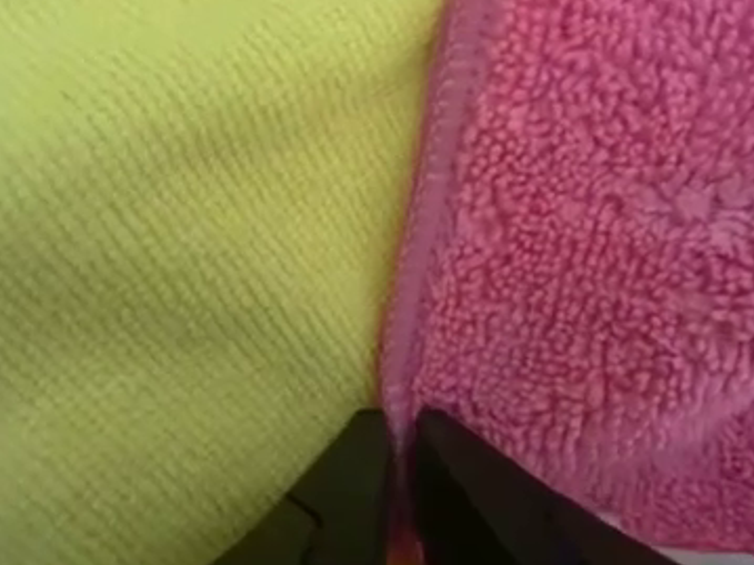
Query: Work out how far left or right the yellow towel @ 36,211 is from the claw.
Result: 4.7 cm to the left
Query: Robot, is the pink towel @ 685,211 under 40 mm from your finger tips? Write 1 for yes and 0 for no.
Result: 0
